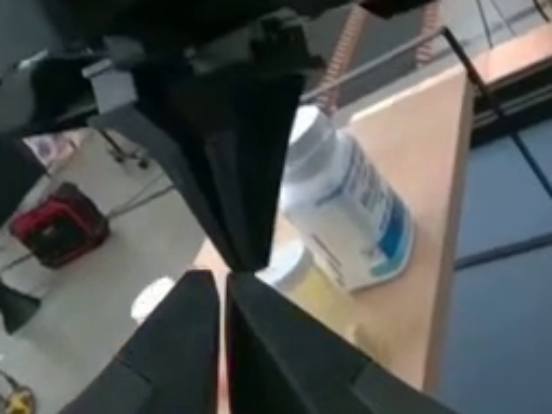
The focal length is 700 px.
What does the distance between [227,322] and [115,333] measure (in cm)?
298.0

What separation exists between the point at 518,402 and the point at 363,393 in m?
0.411

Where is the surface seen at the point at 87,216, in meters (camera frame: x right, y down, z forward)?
(-1.076, 0.056, 3.868)

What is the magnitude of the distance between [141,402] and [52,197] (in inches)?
157.52

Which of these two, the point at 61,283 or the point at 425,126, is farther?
the point at 61,283

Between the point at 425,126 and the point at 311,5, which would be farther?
the point at 425,126

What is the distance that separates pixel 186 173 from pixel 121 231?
370.8 centimetres

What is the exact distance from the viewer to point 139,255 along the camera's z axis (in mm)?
3436

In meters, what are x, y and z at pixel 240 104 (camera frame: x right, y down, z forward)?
(-0.013, -0.035, 0.242)

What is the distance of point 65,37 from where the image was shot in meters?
0.185

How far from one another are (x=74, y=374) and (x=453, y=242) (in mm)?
2818

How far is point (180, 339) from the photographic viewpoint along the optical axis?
0.263 ft

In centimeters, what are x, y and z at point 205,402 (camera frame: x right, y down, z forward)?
(-0.7, 1.8, 6.6)

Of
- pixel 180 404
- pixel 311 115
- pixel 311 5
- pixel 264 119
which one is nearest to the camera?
pixel 180 404

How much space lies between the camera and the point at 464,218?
2.004 feet

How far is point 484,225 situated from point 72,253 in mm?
3630

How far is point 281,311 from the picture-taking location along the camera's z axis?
9.1cm

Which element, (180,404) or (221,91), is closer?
(180,404)

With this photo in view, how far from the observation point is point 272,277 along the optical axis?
0.942 ft

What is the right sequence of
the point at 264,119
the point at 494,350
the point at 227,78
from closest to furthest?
1. the point at 227,78
2. the point at 264,119
3. the point at 494,350

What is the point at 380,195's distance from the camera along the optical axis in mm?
349

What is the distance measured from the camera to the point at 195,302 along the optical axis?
9.2 centimetres

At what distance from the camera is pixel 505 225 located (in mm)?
574
